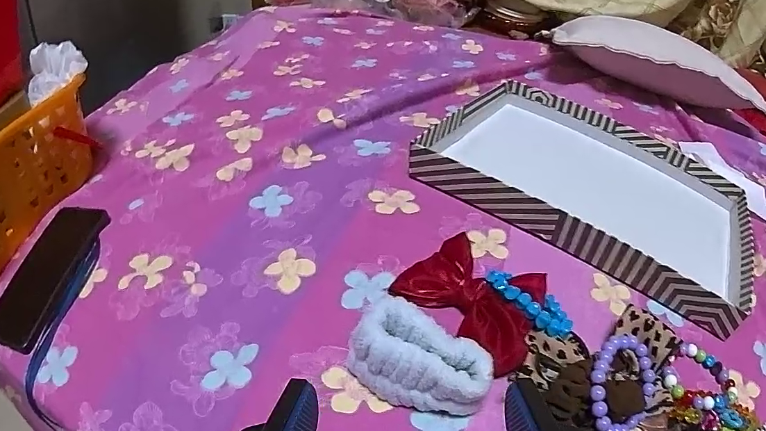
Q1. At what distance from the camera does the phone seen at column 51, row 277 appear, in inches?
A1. 10.7 inches

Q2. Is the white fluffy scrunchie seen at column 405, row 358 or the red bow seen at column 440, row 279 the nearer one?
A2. The white fluffy scrunchie

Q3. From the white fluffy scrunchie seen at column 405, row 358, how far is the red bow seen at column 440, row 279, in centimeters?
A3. 9.0 centimeters

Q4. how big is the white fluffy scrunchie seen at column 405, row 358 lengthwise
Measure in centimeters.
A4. 7.8 centimeters

